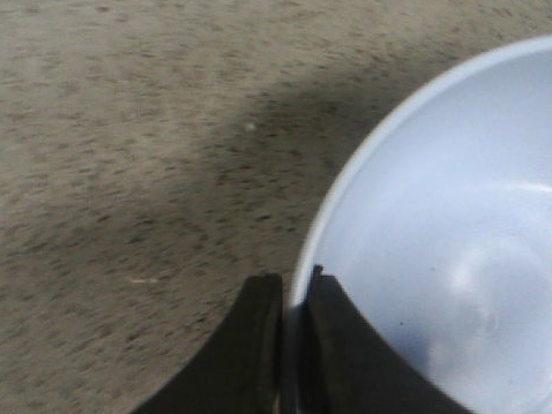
<question>Let me know the depth of pixel (x=472, y=178). Reply in plain English.</question>
<answer>That's 15.5cm.</answer>
<question>I want to know how far pixel (x=268, y=335) is from the camera. Reply in plain English.</question>
<answer>That's 9.7cm.</answer>
<question>Guess how far pixel (x=74, y=24) is from the lens. Reply in plain English.</question>
<answer>It's about 23.2cm away.</answer>
<question>Which sits further from the lens, pixel (x=218, y=213) or pixel (x=344, y=293)? Reply in plain English.</question>
<answer>pixel (x=218, y=213)</answer>
<question>Camera-to-pixel (x=51, y=286) range? Reply in plain English.</question>
<answer>It's roughly 22.0cm from the lens.</answer>
<question>Report the point-to-point distance between pixel (x=218, y=213) and pixel (x=268, y=335). Reply in plain English.</question>
<answer>About 13.8cm, straight-line.</answer>
